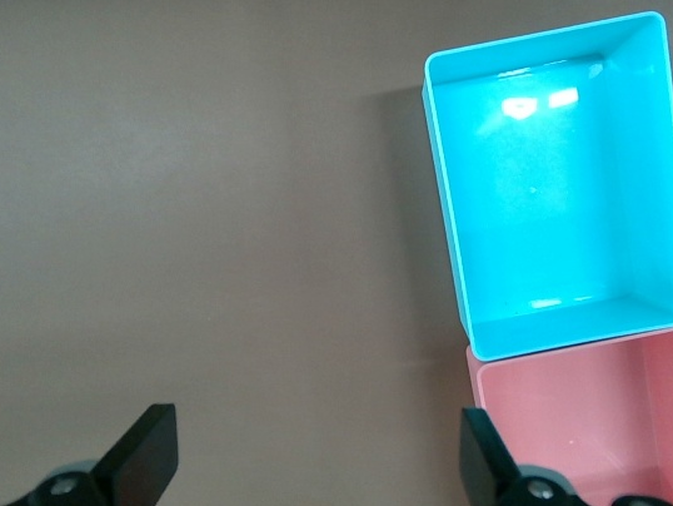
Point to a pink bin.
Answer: 602,421
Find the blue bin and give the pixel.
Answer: 450,217
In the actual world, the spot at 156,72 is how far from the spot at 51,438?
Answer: 49.0 cm
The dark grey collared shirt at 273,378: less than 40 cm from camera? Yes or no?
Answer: not in frame
